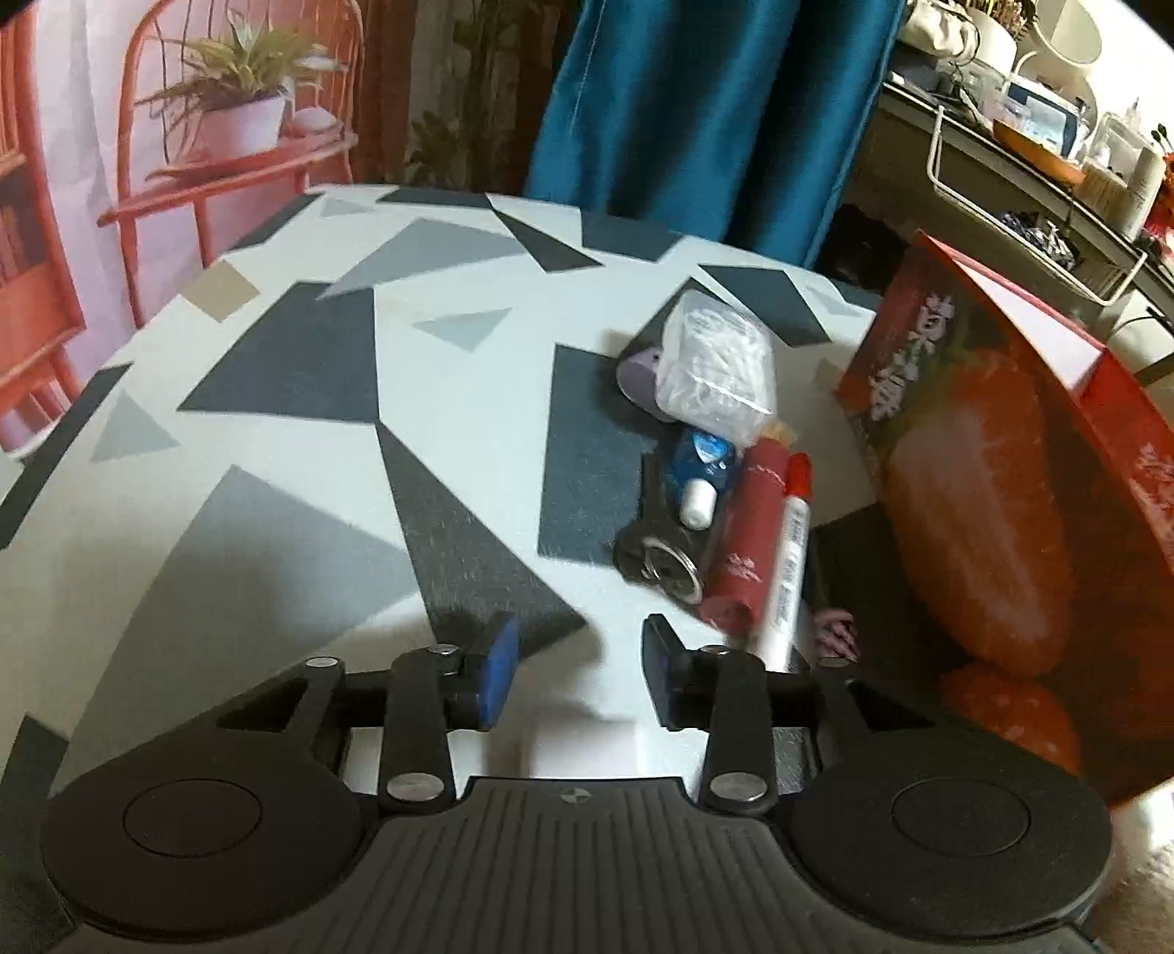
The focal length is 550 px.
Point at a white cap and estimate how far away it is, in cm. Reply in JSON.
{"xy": [698, 498], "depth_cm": 22.4}
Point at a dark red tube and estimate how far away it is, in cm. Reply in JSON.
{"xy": [739, 571], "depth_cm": 19.3}
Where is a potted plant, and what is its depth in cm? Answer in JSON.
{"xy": [258, 91], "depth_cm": 52.3}
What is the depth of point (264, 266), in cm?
31.6
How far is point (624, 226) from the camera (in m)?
0.461
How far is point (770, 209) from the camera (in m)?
0.500
